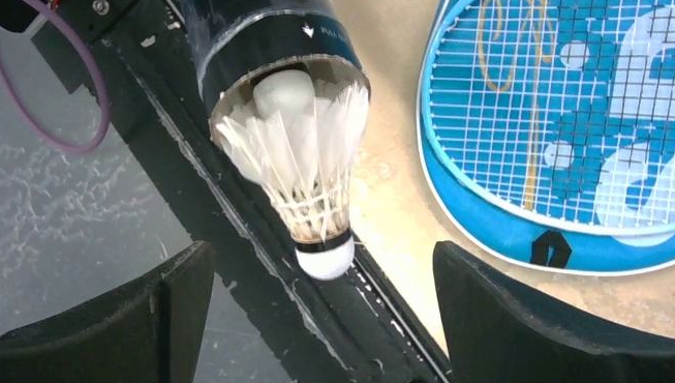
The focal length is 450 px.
How far into the scene is pixel (117, 188), counting from the camera?
A. 0.782 m
B. 0.223 m
C. 1.464 m
D. 0.418 m
D.
Quick check: how far is pixel (665, 342) from pixel (346, 281)?
A. 0.598 m
B. 0.322 m
C. 0.173 m
D. 1.111 m
B.
Give me the depth of pixel (665, 342).
A. 0.038 m
B. 0.135 m
C. 0.072 m
D. 0.020 m
C.
Tell me which of pixel (257, 109) and pixel (577, 344) sits nearer to the lens.
A. pixel (257, 109)
B. pixel (577, 344)
B.
Of pixel (582, 58) and pixel (4, 175), which is a longer way from the camera?
A. pixel (4, 175)
B. pixel (582, 58)
A.
How far away from the viewer does pixel (346, 281) sit?
A. 0.386 m
B. 0.219 m
C. 0.682 m
A.
